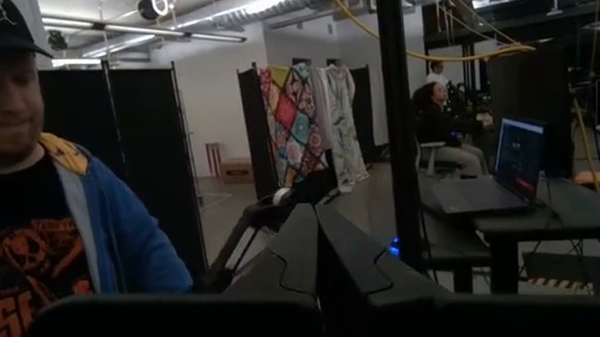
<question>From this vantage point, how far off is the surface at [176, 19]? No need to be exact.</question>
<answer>5.0 m</answer>
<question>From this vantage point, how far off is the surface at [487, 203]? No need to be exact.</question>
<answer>1.2 m</answer>
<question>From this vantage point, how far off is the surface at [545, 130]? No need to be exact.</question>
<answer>1.1 m</answer>
